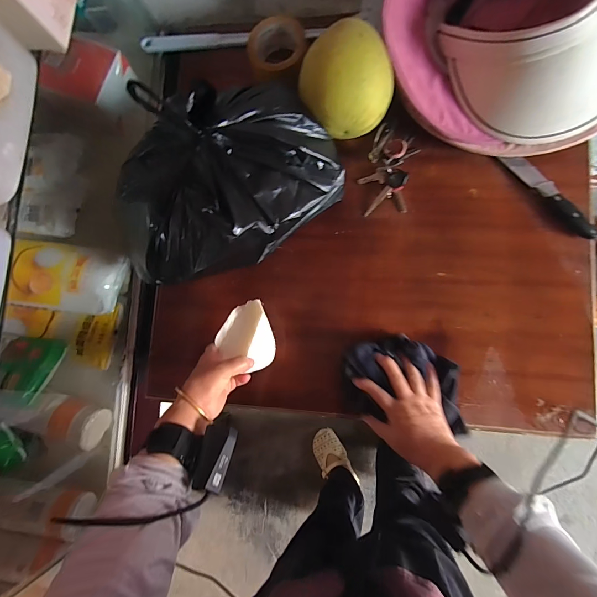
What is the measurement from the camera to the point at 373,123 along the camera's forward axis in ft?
1.614

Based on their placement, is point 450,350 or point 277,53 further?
point 277,53

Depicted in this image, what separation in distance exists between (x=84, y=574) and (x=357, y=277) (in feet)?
1.506

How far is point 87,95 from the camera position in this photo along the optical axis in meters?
0.607

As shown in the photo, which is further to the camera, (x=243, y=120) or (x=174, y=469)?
(x=243, y=120)

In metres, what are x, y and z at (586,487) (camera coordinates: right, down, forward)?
(0.903, 0.593, 0.970)

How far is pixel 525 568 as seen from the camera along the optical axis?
0.285 m

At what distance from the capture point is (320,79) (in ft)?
1.501

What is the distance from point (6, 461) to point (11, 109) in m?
0.553

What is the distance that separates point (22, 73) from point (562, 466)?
148.4 cm

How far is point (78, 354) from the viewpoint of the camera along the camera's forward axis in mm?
579

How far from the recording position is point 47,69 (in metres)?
0.581

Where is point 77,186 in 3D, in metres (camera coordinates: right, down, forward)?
(-0.405, -0.205, 0.622)

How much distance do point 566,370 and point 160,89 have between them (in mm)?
881

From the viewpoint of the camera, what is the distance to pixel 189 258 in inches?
18.16

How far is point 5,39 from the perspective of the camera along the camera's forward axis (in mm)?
382

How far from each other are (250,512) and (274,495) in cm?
10.1

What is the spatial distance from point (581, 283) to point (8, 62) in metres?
0.783

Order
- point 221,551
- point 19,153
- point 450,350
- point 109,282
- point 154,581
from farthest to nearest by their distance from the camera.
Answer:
point 221,551 > point 109,282 > point 450,350 > point 19,153 > point 154,581

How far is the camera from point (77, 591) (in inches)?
10.44

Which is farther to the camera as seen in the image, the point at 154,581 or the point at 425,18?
the point at 425,18

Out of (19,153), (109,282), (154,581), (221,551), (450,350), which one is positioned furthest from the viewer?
(221,551)

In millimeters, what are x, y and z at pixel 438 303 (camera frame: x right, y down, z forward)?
(218, 8, 499)
